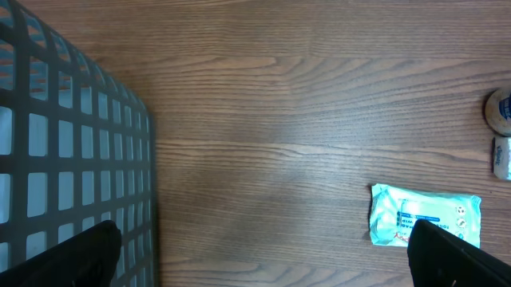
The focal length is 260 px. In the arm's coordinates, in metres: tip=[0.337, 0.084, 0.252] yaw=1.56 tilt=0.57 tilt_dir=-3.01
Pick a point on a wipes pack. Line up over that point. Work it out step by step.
Wipes pack: pixel (403, 206)
Going straight down, the gripper lands at: (272, 189)
Error right in the image ≈ 0.158 m
Error up in the image ≈ -0.015 m
Image right, in the arm's axes = (cos(yaw), sin(yaw)) = (cos(1.56), sin(1.56)) = (0.011, 1.000)
Image up, in the arm's axes = (-sin(yaw), cos(yaw)) = (-1.000, 0.011)
Move = error right × image right + error up × image up = 0.158 × (0.011, 1.000) + (-0.015) × (-1.000, 0.011) = (0.017, 0.158) m
Target = tip + move = (0.337, 0.084) + (0.017, 0.158) = (0.354, 0.242) m
Length of the move = √(0.017² + 0.158²) = 0.159 m
Lined up before the move (within 0.02 m)? 0.159 ≥ 0.02, so no
